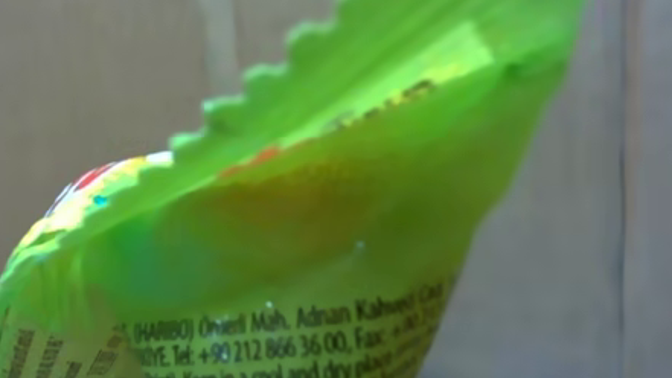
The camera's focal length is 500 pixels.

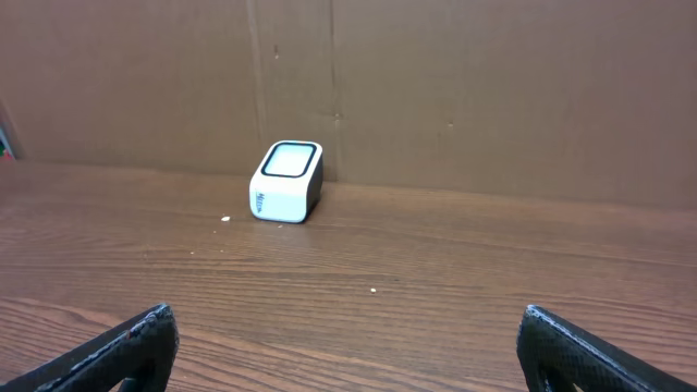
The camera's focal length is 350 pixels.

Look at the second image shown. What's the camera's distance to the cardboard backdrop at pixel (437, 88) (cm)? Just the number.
56.0
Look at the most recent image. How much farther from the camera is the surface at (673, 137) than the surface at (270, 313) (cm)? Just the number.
15.0
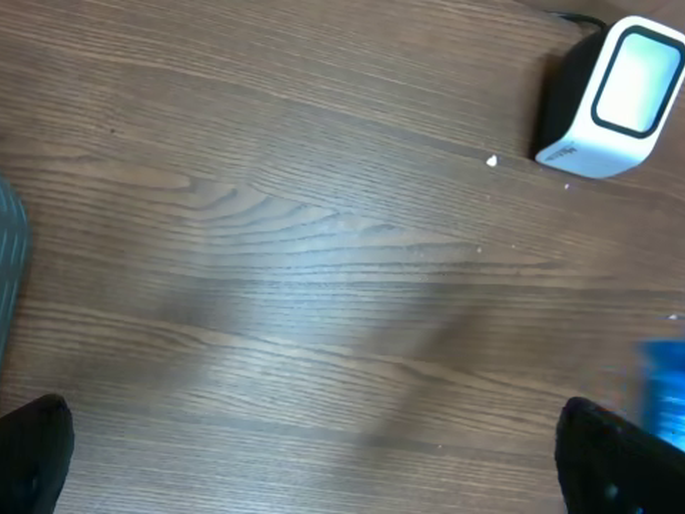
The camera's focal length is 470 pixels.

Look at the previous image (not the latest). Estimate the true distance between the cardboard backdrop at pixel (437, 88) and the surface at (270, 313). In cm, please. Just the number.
41.6
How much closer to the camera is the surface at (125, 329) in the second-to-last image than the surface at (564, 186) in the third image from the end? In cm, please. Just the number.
7.8
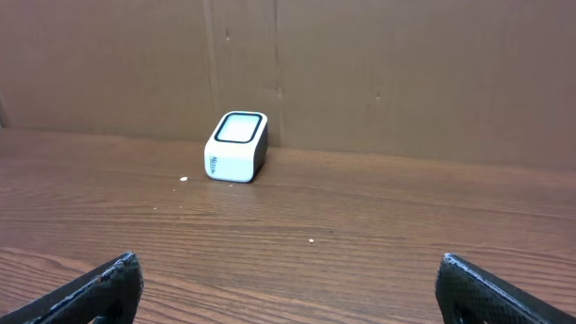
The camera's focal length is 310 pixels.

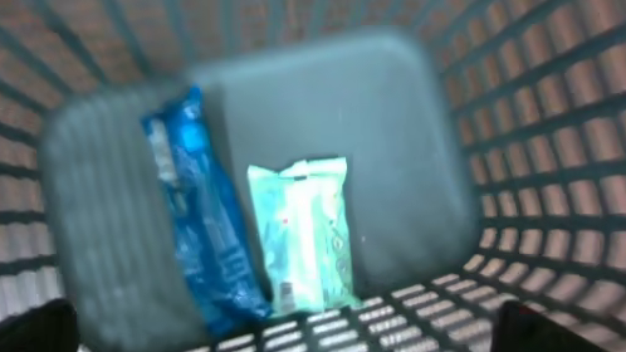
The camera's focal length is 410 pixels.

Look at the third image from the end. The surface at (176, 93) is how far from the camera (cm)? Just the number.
38.6
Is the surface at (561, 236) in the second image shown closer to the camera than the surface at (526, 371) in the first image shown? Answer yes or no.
No
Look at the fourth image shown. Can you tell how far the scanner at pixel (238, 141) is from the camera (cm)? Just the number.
52.0
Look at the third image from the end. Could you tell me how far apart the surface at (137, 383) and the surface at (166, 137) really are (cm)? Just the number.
20.6
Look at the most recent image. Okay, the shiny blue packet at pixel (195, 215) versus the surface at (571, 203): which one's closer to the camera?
surface at (571, 203)
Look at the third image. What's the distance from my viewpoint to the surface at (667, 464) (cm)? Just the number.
7.0
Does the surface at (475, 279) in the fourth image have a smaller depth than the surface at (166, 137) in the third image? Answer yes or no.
Yes
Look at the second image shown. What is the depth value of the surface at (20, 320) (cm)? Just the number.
35.5
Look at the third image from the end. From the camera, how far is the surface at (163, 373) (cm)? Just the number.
37.3
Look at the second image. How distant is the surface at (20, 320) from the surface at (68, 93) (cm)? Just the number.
57.7
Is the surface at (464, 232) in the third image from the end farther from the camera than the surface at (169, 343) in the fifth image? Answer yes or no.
Yes
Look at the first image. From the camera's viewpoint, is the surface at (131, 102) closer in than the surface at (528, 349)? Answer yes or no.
No
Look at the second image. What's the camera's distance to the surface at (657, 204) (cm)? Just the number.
54.8
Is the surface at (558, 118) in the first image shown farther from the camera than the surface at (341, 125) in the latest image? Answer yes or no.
No
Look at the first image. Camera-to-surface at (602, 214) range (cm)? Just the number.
15.2
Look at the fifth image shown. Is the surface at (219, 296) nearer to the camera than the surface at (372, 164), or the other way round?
surface at (219, 296)
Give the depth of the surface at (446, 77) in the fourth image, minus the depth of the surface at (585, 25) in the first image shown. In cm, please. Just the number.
38.8
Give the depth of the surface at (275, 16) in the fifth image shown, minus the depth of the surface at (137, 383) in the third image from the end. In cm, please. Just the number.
-5.1
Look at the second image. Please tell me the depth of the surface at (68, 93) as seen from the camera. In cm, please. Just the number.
74.1
